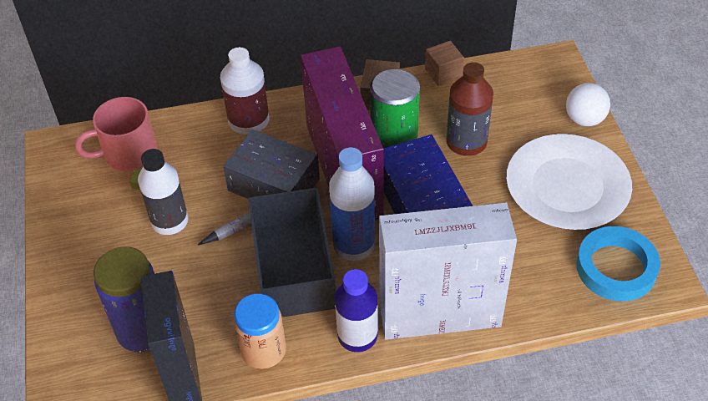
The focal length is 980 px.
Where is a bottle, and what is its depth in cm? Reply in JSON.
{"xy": [244, 93], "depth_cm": 146.8}
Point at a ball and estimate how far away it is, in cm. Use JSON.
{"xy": [588, 104], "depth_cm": 148.4}
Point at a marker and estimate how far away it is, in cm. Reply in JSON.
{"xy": [228, 229], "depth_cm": 140.4}
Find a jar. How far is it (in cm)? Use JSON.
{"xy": [123, 294], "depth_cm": 119.2}
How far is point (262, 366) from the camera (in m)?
1.269
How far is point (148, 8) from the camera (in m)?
1.778
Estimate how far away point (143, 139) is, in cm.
146.6
